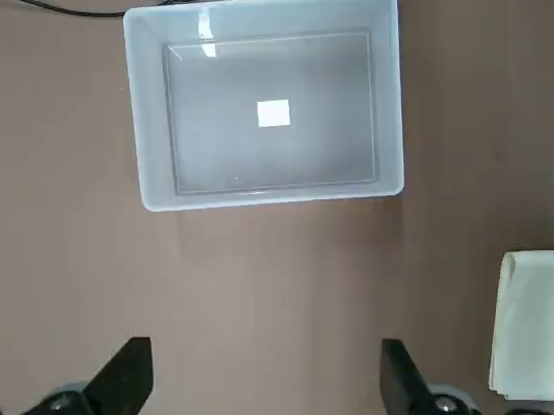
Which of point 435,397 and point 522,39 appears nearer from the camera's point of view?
point 435,397

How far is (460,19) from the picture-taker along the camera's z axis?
54.9 cm

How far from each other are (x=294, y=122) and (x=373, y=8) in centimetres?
17.7

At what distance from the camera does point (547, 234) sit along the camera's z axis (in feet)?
1.865

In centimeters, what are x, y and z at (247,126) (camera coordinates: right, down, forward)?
(-4.2, -11.7, 57.8)

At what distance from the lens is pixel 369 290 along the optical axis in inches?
23.10

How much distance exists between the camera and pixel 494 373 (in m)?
0.580

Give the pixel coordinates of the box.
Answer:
(269, 194)

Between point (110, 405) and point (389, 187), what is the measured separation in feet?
1.421

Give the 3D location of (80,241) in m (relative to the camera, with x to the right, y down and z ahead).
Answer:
(-0.296, 0.052, 0.602)

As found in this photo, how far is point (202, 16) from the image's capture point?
1.584ft

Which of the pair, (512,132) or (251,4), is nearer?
(251,4)

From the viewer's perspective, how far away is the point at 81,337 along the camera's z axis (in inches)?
24.17

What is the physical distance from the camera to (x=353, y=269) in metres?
0.585

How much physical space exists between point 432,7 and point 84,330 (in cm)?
70.2

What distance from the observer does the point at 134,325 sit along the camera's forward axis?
1.996ft

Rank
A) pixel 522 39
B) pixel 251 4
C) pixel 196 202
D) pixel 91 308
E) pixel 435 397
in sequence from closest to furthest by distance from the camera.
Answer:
pixel 435 397 → pixel 251 4 → pixel 196 202 → pixel 522 39 → pixel 91 308

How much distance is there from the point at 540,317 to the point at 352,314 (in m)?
0.277
